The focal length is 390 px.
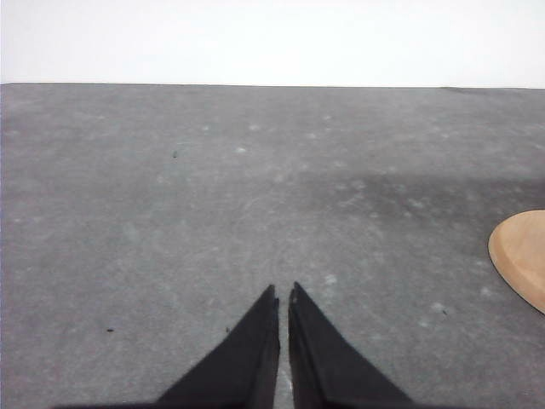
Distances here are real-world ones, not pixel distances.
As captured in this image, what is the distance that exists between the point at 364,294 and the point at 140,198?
23.0 cm

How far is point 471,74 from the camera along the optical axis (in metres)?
0.72

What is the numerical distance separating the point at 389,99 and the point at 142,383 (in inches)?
23.19

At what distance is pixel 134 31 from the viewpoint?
631 mm

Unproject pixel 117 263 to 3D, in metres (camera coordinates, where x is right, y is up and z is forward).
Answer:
(-0.127, -0.046, 0.298)

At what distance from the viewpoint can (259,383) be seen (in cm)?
7.8

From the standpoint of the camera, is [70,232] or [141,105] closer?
[70,232]

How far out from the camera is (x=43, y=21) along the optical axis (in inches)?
24.23

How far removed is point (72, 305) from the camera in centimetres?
26.2

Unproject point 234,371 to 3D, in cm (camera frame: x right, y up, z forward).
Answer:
(-1.0, -3.4, 7.8)

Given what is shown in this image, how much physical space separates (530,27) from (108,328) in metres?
0.80

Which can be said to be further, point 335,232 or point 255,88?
point 255,88

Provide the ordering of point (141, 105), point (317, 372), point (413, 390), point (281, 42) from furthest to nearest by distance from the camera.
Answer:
point (281, 42)
point (141, 105)
point (413, 390)
point (317, 372)

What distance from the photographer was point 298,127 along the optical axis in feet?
1.78

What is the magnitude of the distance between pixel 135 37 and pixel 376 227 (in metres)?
0.52

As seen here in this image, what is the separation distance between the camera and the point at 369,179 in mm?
426

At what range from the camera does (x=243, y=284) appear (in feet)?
0.93

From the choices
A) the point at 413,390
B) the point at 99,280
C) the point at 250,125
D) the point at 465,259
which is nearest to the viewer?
the point at 413,390

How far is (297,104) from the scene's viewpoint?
625 millimetres

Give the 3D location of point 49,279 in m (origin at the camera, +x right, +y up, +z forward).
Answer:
(-0.169, -0.055, 0.281)

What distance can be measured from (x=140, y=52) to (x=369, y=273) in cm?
55.6

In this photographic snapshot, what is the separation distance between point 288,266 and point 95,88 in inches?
21.02

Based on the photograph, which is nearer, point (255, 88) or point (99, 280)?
point (99, 280)
